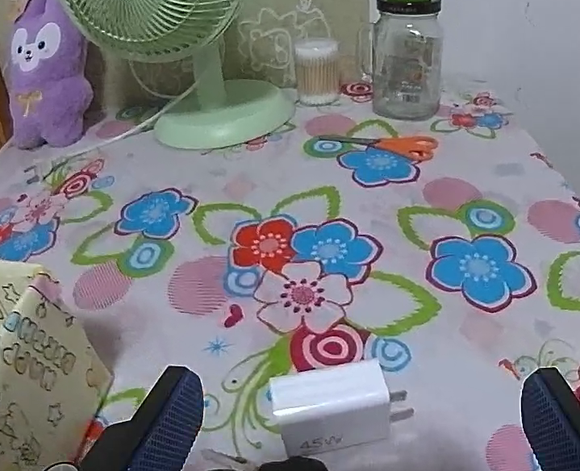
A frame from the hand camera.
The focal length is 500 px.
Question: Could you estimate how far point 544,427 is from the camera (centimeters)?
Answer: around 9.2 cm

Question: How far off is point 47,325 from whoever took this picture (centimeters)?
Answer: around 23.7 cm

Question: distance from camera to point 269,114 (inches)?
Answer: around 22.3 in

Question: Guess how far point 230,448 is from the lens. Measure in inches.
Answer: around 10.1 in

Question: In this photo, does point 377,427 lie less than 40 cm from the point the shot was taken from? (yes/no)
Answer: yes

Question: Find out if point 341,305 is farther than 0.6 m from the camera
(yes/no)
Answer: no

